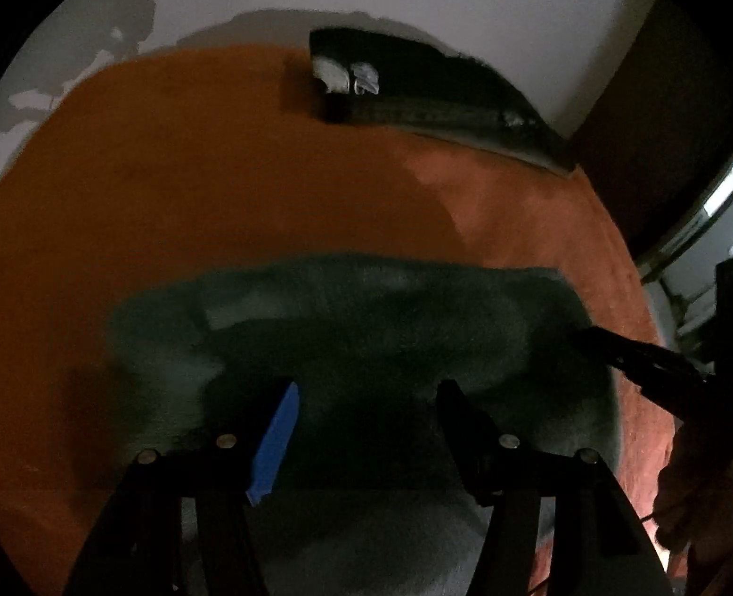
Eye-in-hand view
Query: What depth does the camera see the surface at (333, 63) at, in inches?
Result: 12.7 inches
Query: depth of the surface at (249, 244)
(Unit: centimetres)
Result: 23.4 centimetres
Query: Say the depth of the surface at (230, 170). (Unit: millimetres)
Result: 272 millimetres
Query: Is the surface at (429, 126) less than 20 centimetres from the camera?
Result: No
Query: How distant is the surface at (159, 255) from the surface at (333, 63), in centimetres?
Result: 35.3 centimetres
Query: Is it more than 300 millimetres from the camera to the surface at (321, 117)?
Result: Yes
